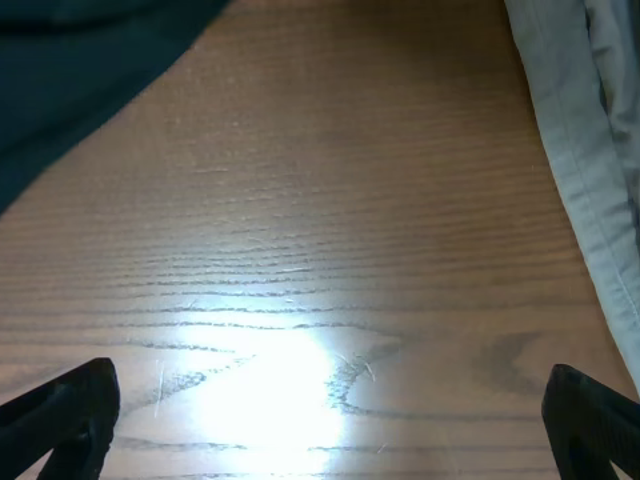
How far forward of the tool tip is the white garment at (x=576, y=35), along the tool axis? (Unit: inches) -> 6.2 in
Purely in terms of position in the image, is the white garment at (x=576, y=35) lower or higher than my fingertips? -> higher
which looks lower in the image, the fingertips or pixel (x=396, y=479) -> pixel (x=396, y=479)
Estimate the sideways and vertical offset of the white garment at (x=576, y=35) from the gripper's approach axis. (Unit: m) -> right: 0.118 m and up: 0.074 m
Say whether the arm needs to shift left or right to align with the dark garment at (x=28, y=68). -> left
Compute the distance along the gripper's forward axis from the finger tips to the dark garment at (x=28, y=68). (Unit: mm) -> 157 mm
